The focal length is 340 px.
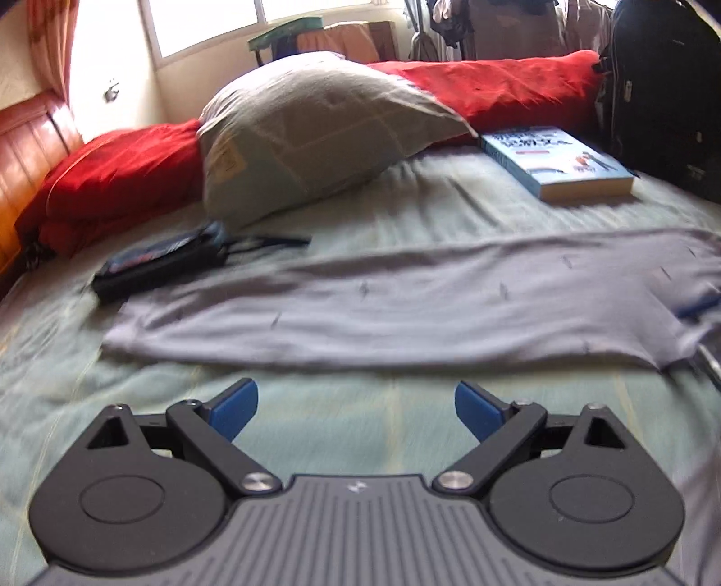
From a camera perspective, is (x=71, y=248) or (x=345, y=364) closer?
(x=345, y=364)

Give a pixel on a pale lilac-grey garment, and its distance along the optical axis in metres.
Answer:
(405,307), 0.275 metres

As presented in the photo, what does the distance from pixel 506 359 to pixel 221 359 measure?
0.22m

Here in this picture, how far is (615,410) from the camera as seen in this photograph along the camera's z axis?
0.16 metres

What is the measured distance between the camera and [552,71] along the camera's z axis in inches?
23.18

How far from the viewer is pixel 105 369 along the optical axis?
0.877 feet

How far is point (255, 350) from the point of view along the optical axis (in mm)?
264

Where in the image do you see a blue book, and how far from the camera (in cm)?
(558, 162), 41.2 cm

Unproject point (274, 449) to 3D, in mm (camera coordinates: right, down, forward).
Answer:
(-51, 91, 193)

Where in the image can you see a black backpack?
[666, 90]

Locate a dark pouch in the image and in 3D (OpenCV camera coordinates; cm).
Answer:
[162,262], at (-23.4, -5.2, 35.8)

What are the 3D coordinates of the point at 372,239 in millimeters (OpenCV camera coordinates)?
(18, -72, 366)

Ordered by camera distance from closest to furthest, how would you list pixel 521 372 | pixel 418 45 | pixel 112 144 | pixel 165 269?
1. pixel 521 372
2. pixel 165 269
3. pixel 112 144
4. pixel 418 45

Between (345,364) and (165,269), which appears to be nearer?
(345,364)

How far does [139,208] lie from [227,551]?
0.71 metres

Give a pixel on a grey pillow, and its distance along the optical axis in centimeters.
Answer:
[316,131], 44.5 centimeters

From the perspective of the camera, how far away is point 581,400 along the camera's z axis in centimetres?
17.6

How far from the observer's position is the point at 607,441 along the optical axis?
0.07 metres

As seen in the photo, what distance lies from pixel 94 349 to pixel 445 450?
36.9cm

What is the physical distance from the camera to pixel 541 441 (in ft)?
0.27

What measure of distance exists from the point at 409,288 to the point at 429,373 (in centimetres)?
9.3

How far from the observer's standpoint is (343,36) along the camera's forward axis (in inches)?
48.07
